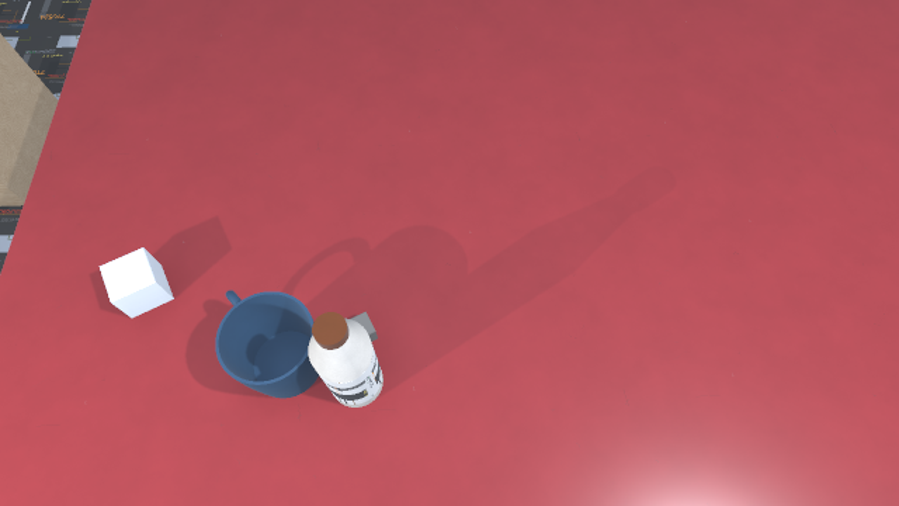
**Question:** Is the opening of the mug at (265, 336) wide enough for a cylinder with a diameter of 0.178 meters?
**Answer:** No

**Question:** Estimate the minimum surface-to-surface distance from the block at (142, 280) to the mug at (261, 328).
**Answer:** 0.087 meters

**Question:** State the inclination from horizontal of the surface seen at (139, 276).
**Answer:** 0 degrees

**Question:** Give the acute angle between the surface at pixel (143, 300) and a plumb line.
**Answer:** 0 degrees

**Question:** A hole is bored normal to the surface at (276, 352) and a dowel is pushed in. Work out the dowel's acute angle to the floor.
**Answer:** 90 degrees

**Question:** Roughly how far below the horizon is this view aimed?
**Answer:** 63 degrees

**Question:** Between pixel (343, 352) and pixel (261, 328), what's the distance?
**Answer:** 0.180 meters

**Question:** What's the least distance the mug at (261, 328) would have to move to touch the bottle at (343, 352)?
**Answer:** 0.005 meters

